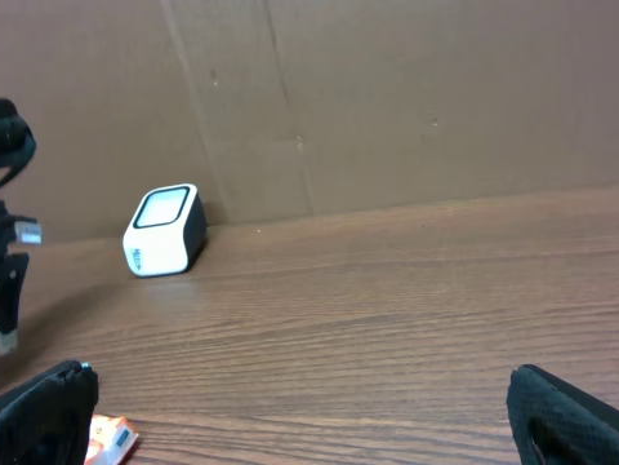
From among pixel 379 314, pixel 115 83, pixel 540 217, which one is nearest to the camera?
pixel 379 314

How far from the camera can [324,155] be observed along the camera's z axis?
24.14 inches

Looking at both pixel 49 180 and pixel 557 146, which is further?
pixel 49 180

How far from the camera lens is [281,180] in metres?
0.65

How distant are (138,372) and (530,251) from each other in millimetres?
419

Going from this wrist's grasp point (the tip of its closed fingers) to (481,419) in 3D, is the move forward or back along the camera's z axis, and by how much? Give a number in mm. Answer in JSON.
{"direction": "forward", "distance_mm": 187}

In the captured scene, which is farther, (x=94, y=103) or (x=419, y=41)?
(x=94, y=103)

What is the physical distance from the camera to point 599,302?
356mm

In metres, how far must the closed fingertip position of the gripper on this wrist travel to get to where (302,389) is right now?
0.26

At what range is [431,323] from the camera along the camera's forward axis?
37.8cm

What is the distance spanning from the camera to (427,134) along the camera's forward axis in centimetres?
57.0

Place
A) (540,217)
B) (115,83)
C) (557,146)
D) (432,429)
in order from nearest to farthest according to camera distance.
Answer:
1. (432,429)
2. (540,217)
3. (557,146)
4. (115,83)

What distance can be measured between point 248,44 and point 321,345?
41.0cm

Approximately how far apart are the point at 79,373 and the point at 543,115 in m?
0.59

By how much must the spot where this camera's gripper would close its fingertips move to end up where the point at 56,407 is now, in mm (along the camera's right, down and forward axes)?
(-48, -1, -16)

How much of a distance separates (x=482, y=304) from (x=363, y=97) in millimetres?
319

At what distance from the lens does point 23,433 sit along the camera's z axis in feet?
0.23

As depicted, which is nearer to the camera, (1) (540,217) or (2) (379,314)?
(2) (379,314)

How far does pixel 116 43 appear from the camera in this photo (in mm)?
598

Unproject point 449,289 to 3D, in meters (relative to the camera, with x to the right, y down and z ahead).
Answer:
(0.139, 0.057, 0.416)

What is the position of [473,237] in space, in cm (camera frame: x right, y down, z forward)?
(19.6, 0.5, 49.7)

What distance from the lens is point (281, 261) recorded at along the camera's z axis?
0.54 m

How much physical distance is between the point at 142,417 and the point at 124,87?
489mm

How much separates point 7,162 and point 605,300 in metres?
0.57

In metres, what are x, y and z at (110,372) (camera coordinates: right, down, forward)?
(-0.194, 0.137, 0.407)

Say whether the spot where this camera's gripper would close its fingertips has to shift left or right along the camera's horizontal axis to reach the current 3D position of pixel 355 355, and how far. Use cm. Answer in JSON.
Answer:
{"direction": "right", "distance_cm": 4.0}

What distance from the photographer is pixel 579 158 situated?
54.3 centimetres
